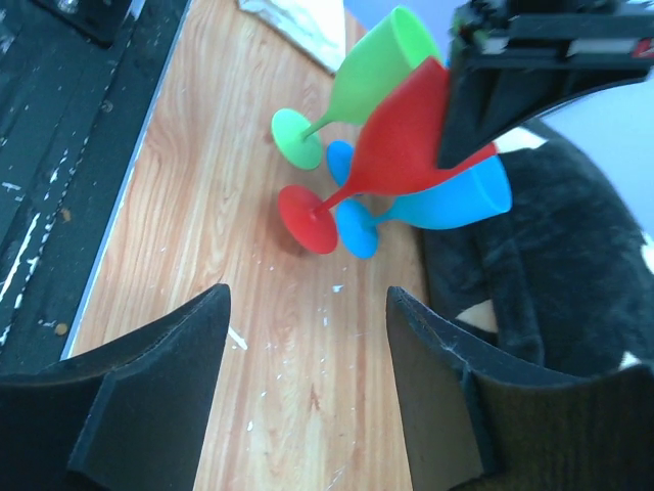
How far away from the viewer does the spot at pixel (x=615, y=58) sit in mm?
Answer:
Its depth is about 196 mm.
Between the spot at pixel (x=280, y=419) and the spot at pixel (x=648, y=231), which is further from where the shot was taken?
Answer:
The more distant is the spot at pixel (x=648, y=231).
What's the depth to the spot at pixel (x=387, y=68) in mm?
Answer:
324 mm, roughly.
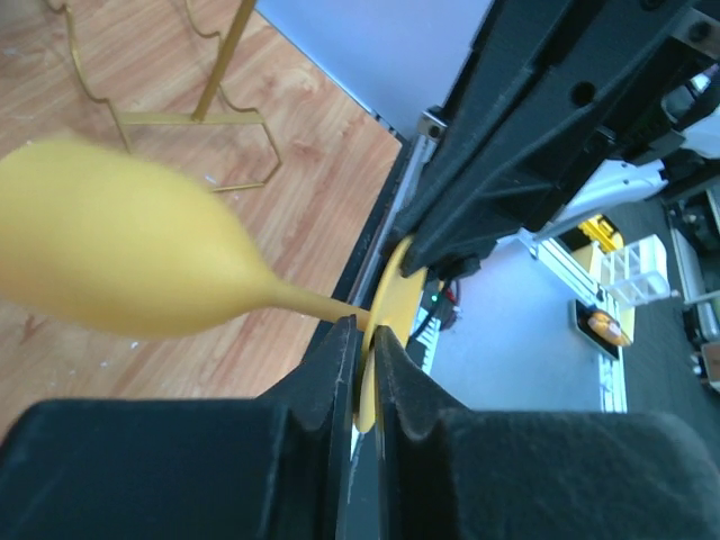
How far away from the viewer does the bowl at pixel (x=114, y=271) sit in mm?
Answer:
Its depth is about 146 mm.
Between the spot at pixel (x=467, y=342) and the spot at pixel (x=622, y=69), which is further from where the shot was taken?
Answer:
The more distant is the spot at pixel (x=467, y=342).
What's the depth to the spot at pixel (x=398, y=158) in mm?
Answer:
690 mm, roughly.
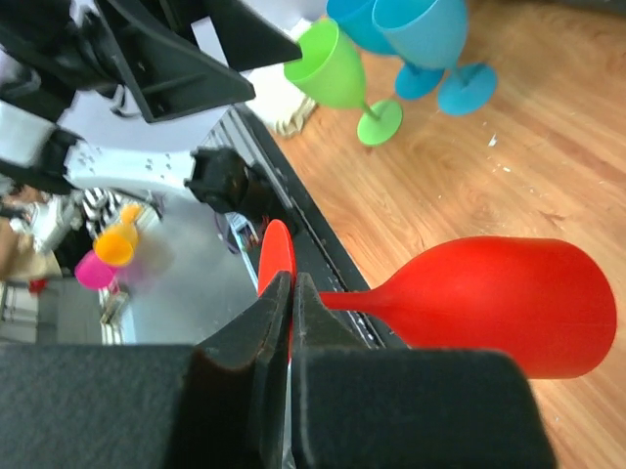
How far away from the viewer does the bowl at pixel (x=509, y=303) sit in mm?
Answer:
Its depth is about 177 mm.
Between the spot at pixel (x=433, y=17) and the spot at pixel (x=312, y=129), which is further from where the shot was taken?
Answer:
The more distant is the spot at pixel (x=312, y=129).
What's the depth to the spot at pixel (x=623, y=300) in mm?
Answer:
325 mm, roughly.
